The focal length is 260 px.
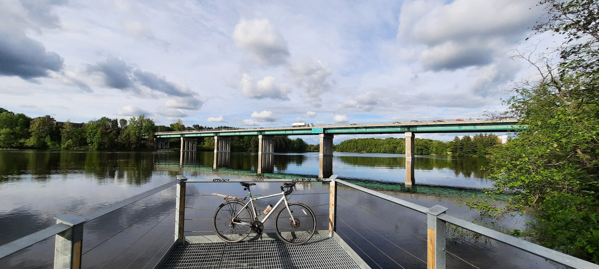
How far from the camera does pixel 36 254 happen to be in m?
7.32

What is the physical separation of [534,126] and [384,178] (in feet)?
72.2

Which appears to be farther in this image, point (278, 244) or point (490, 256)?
point (490, 256)

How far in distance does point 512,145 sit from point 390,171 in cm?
2924

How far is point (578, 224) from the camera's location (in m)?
5.71

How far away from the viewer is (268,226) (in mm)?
9531

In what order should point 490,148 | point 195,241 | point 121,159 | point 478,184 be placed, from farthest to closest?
point 121,159
point 478,184
point 490,148
point 195,241

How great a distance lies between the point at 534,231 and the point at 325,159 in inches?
2046

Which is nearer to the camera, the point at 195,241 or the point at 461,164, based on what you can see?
the point at 195,241

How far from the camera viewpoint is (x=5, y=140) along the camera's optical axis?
69500 millimetres

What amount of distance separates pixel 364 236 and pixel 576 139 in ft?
21.4

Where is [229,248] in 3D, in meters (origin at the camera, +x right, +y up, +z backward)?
(-1.42, -2.32, -5.20)

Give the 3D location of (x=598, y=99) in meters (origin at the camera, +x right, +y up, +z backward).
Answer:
(6.44, 0.74, -5.51)

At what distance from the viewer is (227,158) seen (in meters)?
62.2

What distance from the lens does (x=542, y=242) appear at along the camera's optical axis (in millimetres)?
7902

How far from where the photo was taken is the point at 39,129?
3068 inches

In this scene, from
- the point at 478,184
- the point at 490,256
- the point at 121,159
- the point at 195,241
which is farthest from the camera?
the point at 121,159

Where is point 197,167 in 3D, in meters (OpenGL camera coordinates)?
(-14.83, -4.85, -37.28)

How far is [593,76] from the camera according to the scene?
604 centimetres

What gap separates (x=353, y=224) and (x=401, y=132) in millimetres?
44920

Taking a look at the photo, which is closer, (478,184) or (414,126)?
(478,184)

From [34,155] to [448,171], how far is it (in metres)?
71.6

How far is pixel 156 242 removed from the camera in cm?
835
